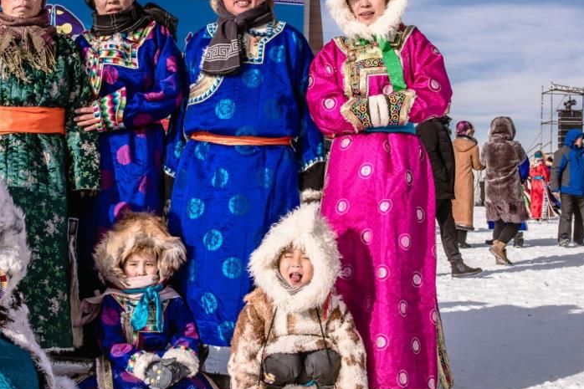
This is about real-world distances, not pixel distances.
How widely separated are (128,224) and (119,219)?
0.45 feet

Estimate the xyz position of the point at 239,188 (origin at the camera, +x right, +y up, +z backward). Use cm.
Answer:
(-18, 2, -275)

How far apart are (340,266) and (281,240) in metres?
0.20

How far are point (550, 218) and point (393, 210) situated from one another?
12.3 meters

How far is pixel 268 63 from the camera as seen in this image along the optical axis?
9.30 ft

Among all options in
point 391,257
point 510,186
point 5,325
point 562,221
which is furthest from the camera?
point 562,221

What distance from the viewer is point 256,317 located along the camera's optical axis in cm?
253

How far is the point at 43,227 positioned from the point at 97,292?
0.34 m

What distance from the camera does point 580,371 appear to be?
3.38 meters

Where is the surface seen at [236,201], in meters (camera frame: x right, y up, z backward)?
(-0.19, -0.02, -2.74)

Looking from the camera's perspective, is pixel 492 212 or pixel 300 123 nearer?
pixel 300 123

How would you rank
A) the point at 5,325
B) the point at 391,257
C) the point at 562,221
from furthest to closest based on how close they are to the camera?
the point at 562,221
the point at 391,257
the point at 5,325

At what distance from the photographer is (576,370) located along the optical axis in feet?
11.2

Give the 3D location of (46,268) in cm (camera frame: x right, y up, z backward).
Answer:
(-81, -25, -261)

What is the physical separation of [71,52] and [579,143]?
26.3 ft

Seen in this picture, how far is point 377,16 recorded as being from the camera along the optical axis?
2.74m

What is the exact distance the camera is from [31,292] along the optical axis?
258cm

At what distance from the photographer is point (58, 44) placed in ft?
9.09

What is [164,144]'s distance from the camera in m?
2.98

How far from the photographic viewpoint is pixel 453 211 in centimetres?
843

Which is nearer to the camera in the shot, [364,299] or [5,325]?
[5,325]

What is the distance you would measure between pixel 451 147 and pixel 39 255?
4243 millimetres

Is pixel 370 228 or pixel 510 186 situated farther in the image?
pixel 510 186
